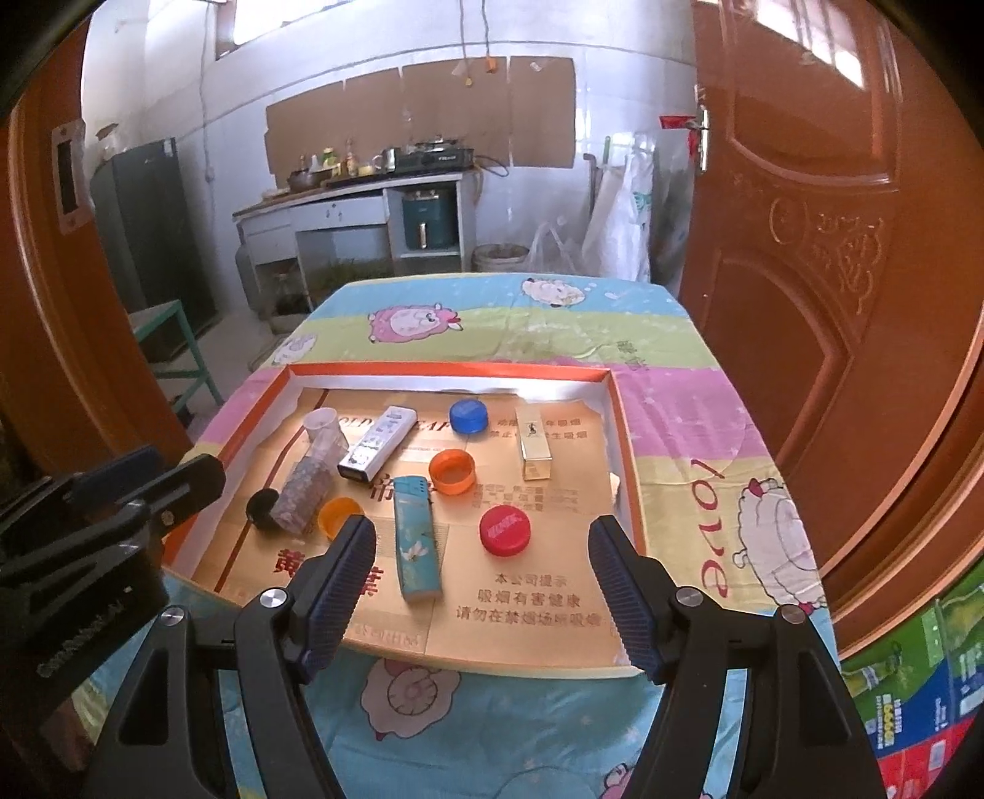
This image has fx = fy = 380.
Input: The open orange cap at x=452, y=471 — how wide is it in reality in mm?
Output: 31
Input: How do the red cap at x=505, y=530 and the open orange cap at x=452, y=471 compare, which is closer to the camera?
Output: red cap
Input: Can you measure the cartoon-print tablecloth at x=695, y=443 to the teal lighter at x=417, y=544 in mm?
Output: 227
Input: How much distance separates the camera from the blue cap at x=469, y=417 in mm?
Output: 286
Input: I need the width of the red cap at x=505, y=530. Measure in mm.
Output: 29
